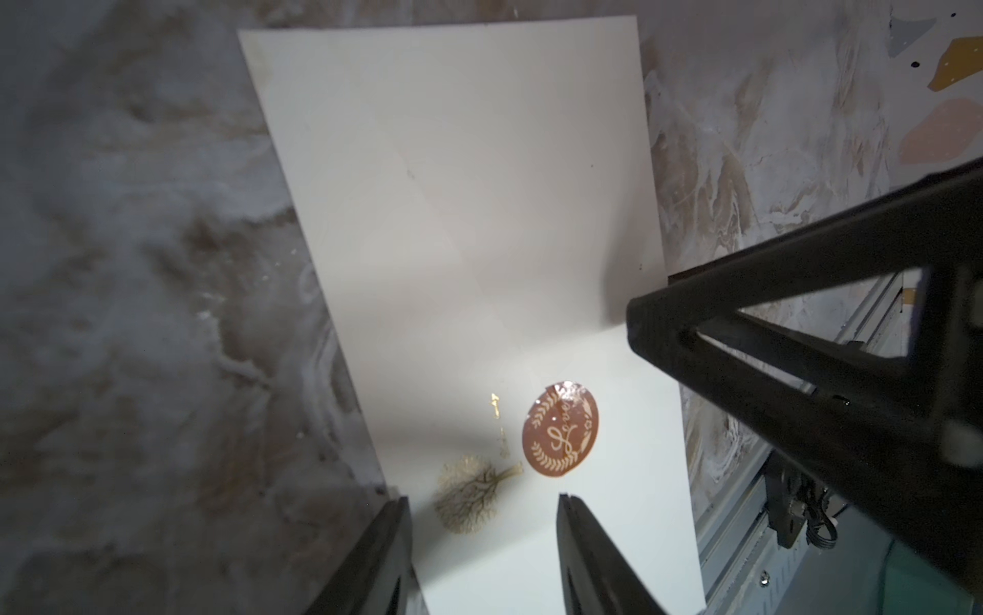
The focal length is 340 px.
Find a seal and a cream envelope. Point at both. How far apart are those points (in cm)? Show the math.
Seal: pixel (561, 428), depth ≈ 12.6 cm
Cream envelope: pixel (467, 213), depth ≈ 10.0 cm
Offset across the image ≈ 7.4 cm
Depth offset = 12.6 - 10.0 = 2.6 cm
Distance = √(offset across the image² + depth offset²) = √(7.4² + 2.6²) = 7.8 cm
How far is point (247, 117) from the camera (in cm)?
7.3
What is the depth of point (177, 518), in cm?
7.0
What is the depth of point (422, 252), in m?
0.094
